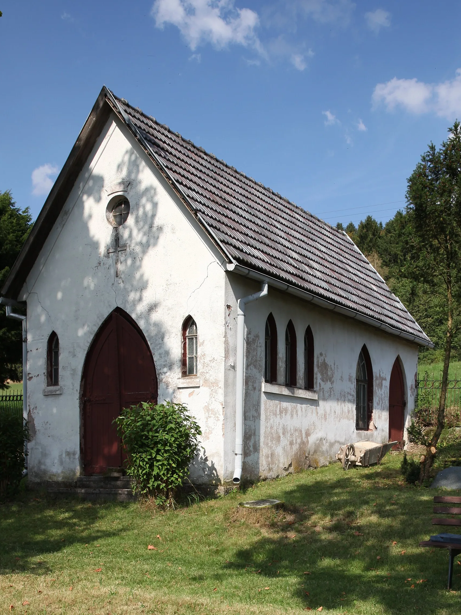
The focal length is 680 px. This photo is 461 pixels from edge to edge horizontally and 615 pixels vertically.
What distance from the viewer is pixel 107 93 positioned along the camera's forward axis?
1402 centimetres

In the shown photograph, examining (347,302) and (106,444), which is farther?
(347,302)

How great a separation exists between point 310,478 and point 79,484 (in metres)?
4.71

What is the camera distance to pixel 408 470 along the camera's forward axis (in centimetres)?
1309

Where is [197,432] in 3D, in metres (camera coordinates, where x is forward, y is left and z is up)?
(12.05, 0.59, -2.22)

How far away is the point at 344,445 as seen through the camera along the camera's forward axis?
15993 millimetres

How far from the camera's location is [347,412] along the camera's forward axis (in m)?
17.5

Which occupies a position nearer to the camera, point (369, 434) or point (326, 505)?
point (326, 505)

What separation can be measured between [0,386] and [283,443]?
17.2m

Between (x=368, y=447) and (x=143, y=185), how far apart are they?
7.83 m

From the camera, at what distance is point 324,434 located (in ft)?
52.7

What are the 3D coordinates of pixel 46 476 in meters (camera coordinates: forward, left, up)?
(14.53, 3.95, -3.65)

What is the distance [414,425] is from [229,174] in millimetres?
7657

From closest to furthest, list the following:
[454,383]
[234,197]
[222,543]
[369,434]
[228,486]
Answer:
1. [222,543]
2. [228,486]
3. [234,197]
4. [369,434]
5. [454,383]

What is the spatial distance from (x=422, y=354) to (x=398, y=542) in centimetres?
4518

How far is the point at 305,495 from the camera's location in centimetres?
1202

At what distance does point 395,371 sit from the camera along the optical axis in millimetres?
21587

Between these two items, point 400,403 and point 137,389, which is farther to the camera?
point 400,403

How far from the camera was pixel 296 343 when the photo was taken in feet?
49.1

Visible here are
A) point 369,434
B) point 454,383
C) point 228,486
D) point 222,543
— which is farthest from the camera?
point 454,383

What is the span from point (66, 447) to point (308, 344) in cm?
586

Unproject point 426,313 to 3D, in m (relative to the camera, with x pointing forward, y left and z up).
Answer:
(45.45, -13.03, -0.40)

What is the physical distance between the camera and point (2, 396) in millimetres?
23836
